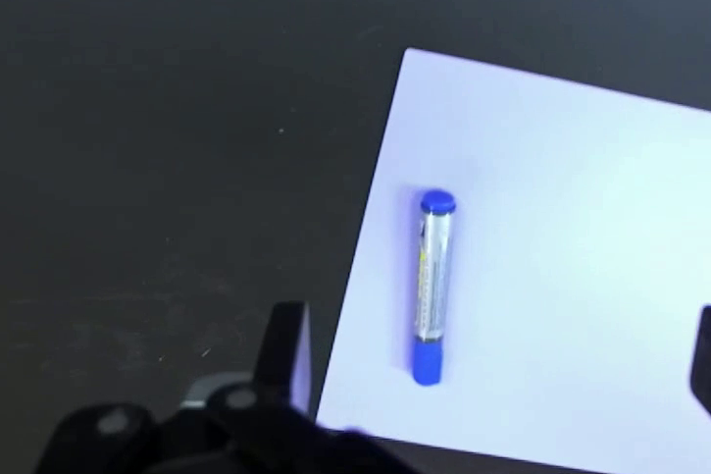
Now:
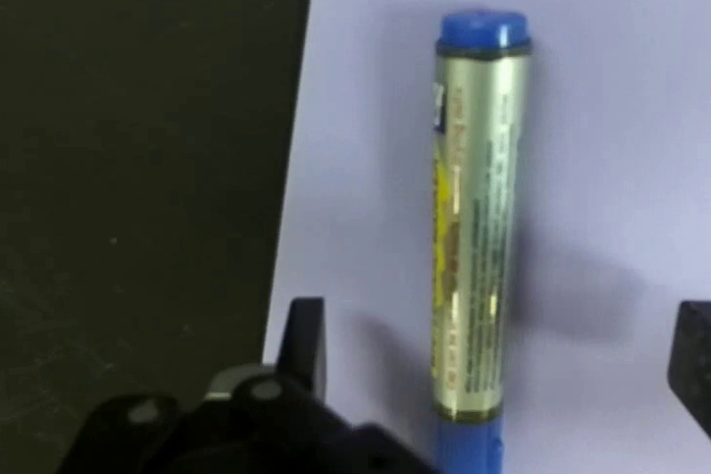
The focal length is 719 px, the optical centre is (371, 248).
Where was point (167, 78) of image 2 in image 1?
[312, 208]
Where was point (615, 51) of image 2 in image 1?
[489, 205]
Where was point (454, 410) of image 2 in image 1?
[423, 337]
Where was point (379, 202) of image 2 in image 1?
[395, 256]
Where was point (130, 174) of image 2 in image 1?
[291, 243]
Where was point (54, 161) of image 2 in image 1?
[259, 237]
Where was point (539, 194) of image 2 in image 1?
[460, 254]
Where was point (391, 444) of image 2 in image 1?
on the gripper
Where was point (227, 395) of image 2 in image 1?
on the gripper
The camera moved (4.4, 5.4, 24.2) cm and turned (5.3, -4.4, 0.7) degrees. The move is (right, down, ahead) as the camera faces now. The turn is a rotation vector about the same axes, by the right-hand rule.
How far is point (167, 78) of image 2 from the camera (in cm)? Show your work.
Same point in image 1: (312, 208)
Lens distortion: small
With the camera's turn undone = (312, 208) rotated by (-5.3, 4.4, -0.7) degrees = (367, 275)
Parallax in x = 367 - 167 = 200 px
Pixels from centre = 367 - 371 = -4 px
Depth = (focal length * move right - pixels from centre * move ahead) / parallax = (719 * 4.4 - (-4) * 24.2) / 200 = (3163.6 - (-96.8)) / 200 = 3260.4 / 200 = 16.3 cm
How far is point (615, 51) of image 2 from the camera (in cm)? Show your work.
Same point in image 1: (489, 205)
Lens distortion: small
With the camera's turn undone = (489, 205) rotated by (-5.3, 4.4, -0.7) degrees = (546, 270)
Parallax in y = 270 - 51 = 219 px
Pixels from centre = 270 - 248 = 22 px
Depth = (focal length * move down - pixels from centre * move ahead) / parallax = (719 * 5.4 - 22 * 24.2) / 219 = (3882.6 - 532.4) / 219 = 3350.2 / 219 = 15.3 cm
